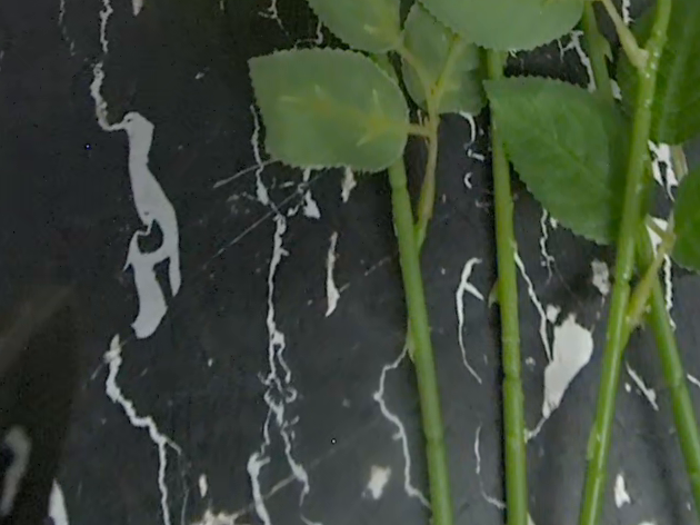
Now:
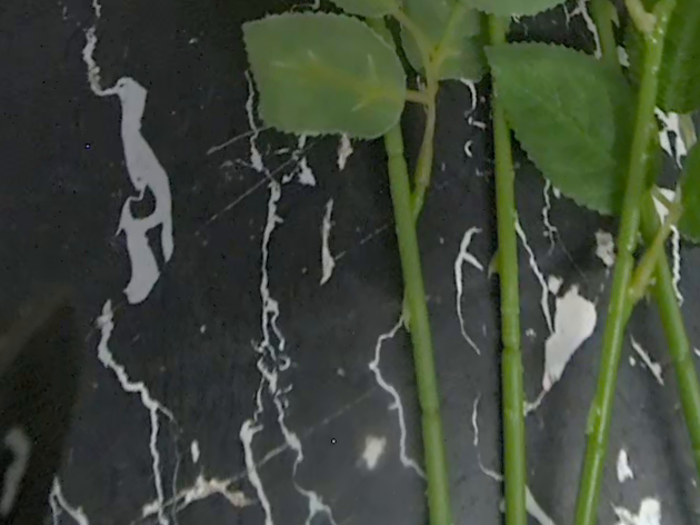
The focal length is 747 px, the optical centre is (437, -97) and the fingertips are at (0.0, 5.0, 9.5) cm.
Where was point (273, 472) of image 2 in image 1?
[280, 504]
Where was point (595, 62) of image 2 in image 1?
[589, 96]
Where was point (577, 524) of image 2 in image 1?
out of view
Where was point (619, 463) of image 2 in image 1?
[617, 488]
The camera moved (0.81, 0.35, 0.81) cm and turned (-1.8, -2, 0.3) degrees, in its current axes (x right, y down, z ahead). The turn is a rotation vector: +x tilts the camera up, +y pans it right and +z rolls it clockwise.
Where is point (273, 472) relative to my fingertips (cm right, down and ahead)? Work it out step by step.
Same point in image 1: (280, 504)
Lens distortion: small
Corrected for the turn = (280, 504) rotated by (1.8, 2, -0.3) degrees = (313, 463)
Parallax in x = 313 − 273 = 40 px
Pixels from centre = 313 − 437 = -124 px
Depth = (focal length × move right − pixels from centre × move ahead) ÷ parallax = (747 × 0.81 − (-124) × 0.81) ÷ 40 = (605.07 − (-100.44)) ÷ 40 = 705.51 ÷ 40 = 17.6 cm
Right of the camera ≈ -3.9 cm
Down from the camera ≈ 12.6 cm
Offset = (right, down, depth) − fingertips = (-3.9, 12.6, 17.6) − (0.0, 5.0, 9.5) = (-3.9, 7.6, 8.1) cm
Would the fingertips close on that exact spot? no
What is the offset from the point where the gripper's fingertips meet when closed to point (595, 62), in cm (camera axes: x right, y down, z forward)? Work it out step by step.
Same point in image 1: (589, 96)
Lens distortion: small
Corrected for the turn = (589, 96) rotated by (1.8, 2, -0.3) degrees = (616, 72)
Parallax in x = 616 − 595 = 21 px
Pixels from centre = 616 − 437 = 179 px
Depth = (focal length × move right − pixels from centre × move ahead) ÷ parallax = (747 × 0.81 − 179 × 0.81) ÷ 21 = (605.07 − 144.99) ÷ 21 = 460.08 ÷ 21 = 21.9 cm
Right of the camera ≈ 4.6 cm
Down from the camera ≈ 4.4 cm
Offset = (right, down, depth) − fingertips = (4.6, 4.4, 21.9) − (0.0, 5.0, 9.5) = (4.6, -0.6, 12.4) cm
Would the fingertips close on that exact spot? no
